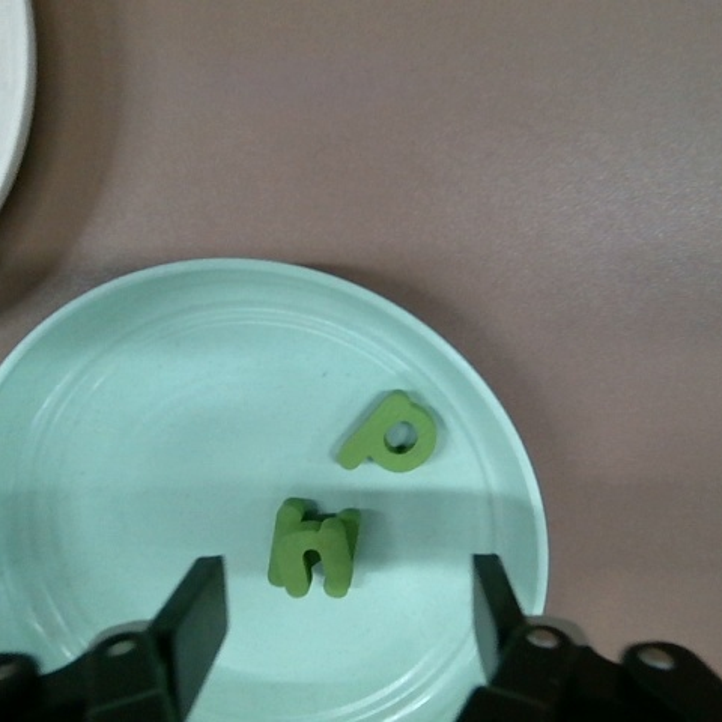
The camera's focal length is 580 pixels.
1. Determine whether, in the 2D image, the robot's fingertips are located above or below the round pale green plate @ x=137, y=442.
Below
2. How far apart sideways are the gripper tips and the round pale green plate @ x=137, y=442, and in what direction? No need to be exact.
Left by 8 centimetres
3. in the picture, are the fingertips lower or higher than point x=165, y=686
Higher
